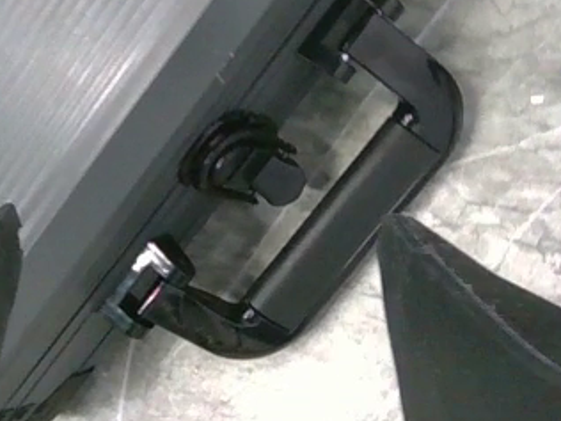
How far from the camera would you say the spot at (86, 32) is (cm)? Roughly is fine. 23 centimetres.
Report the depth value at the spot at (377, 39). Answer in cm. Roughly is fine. 26 centimetres.
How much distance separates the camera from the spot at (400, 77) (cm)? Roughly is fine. 27 centimetres.
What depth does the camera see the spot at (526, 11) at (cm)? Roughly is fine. 28 centimetres.
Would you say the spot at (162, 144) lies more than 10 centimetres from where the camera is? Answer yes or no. Yes.
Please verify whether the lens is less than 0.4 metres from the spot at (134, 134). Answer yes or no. Yes.
